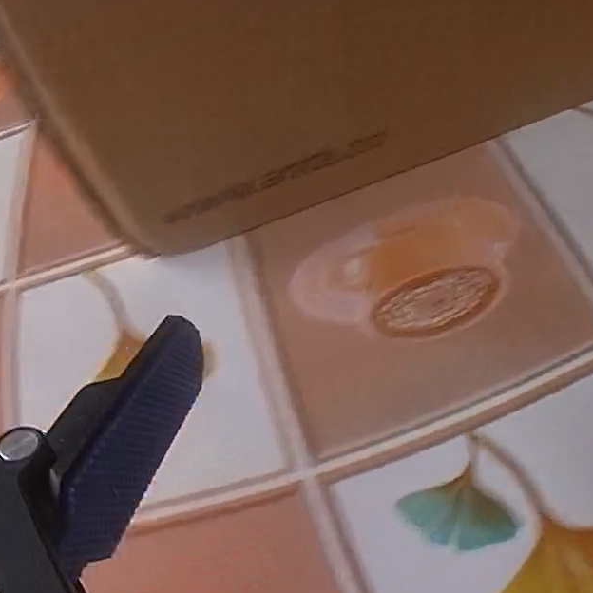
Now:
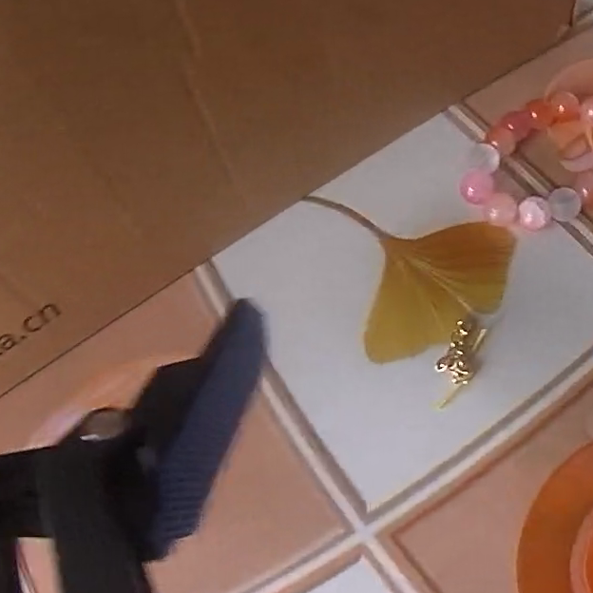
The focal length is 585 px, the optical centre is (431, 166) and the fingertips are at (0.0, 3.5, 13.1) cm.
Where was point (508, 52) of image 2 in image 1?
out of view
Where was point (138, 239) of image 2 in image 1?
[471, 97]
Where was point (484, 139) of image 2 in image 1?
out of view
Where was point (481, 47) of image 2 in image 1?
out of view
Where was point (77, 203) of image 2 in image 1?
[449, 51]
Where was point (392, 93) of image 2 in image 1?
out of view
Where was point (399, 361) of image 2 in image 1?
out of view
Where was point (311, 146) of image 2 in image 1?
[581, 74]
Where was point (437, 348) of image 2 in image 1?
out of view
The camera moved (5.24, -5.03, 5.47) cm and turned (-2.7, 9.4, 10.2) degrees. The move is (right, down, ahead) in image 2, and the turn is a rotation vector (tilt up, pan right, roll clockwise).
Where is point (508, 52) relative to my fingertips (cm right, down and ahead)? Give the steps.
Same point in image 1: out of view, so can't triangulate
Depth ≈ 20.0 cm
Right of the camera = (x - centre x) * depth / focal length = (508 - 431) * 20.0 / 585 = 2.6 cm
Down from the camera = (y - centre y) * depth / focal length = (52 - 166) * 20.0 / 585 = -3.9 cm
From the fingertips = (right, down, depth) - fingertips = (2.6, -3.9, 20.0) - (0.0, 3.5, 13.1) = (2.6, -7.4, 6.9) cm
Between the fingers? no
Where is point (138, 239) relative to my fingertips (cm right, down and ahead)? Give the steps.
Same point in image 1: (471, 97)
Lens distortion: too large to triangulate
Depth ≈ 13.9 cm
Right of the camera ≈ -7.7 cm
Down from the camera ≈ 1.9 cm
From the fingertips = (right, down, depth) - fingertips = (-7.7, 1.9, 13.9) - (0.0, 3.5, 13.1) = (-7.7, -1.6, 0.8) cm
Between the fingers? no
